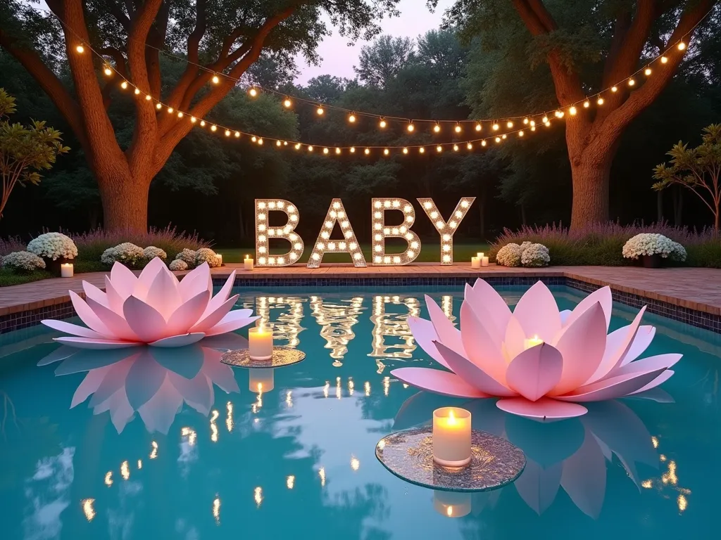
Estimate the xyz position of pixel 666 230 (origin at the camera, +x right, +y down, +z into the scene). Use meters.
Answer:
(7.07, -0.90, 12.56)

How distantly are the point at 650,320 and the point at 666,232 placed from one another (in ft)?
23.5

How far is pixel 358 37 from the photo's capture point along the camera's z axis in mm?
16516

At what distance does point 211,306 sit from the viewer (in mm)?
4914

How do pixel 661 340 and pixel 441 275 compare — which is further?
pixel 441 275

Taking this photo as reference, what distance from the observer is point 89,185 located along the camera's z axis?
21969mm

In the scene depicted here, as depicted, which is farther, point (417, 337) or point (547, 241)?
point (547, 241)

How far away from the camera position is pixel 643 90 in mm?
12328

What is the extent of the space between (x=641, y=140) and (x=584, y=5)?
575 cm

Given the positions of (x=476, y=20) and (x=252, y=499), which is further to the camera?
(x=476, y=20)

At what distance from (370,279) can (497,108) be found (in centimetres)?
1140

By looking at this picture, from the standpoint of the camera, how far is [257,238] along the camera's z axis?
11648 millimetres

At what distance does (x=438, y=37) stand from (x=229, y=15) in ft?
82.1

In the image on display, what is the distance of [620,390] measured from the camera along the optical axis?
2.83 meters

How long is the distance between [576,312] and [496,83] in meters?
16.5

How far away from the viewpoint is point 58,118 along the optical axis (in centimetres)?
2319

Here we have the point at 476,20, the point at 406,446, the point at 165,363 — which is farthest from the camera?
the point at 476,20

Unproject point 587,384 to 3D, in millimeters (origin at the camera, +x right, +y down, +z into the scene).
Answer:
(1231, 624, 2949)

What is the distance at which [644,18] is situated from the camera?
1265 cm

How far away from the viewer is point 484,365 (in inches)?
114

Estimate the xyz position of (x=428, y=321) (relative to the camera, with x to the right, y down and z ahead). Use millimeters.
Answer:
(455, 346, 3641)

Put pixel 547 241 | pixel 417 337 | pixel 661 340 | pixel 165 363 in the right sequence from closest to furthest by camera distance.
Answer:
pixel 417 337, pixel 165 363, pixel 661 340, pixel 547 241

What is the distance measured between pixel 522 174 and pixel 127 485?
24435 millimetres
